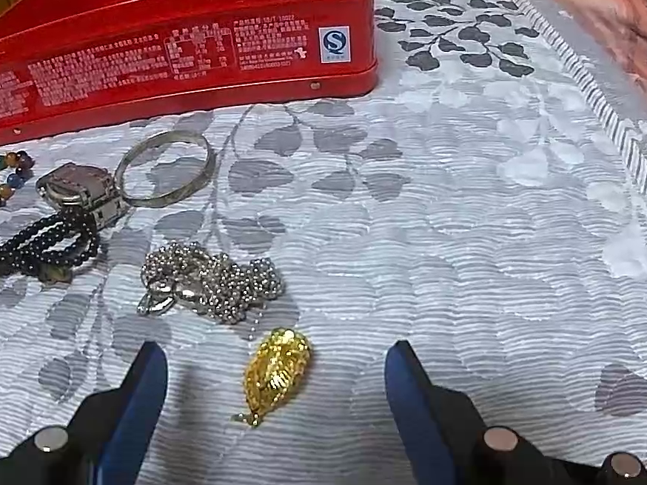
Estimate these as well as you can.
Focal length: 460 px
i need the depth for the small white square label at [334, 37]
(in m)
0.202 m.
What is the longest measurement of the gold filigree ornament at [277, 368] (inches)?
About 1.2 in.
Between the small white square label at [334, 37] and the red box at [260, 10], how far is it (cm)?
About 3.8 cm.
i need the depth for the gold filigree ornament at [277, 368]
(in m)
0.125 m.
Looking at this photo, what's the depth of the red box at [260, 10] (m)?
The camera is 0.192 m from the red box at [260, 10].
